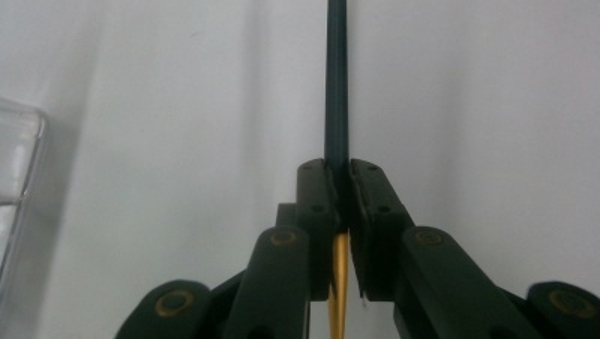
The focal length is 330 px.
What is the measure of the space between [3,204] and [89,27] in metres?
0.09

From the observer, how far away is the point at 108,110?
5.96 inches

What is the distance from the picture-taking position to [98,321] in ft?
0.48

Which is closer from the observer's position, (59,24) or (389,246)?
(389,246)

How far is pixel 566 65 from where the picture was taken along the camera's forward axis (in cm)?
15.9

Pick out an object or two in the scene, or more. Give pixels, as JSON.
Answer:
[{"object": "clear box", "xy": [11, 159]}, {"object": "pencil", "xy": [336, 77]}]

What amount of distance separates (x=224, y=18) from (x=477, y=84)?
5.01 inches

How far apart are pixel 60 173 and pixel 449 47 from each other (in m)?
0.19

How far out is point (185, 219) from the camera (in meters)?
0.15

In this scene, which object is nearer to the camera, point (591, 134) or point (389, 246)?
point (389, 246)

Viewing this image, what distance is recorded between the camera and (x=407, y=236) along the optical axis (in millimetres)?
70

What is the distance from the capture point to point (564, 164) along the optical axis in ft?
0.51

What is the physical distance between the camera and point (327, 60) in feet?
0.46

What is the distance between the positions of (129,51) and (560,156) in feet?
0.70

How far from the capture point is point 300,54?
15.5 centimetres

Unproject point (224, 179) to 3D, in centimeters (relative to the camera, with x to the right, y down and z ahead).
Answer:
(-3.5, 0.4, 15.1)

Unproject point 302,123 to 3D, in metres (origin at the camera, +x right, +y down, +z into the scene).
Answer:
(0.001, -0.022, 0.153)
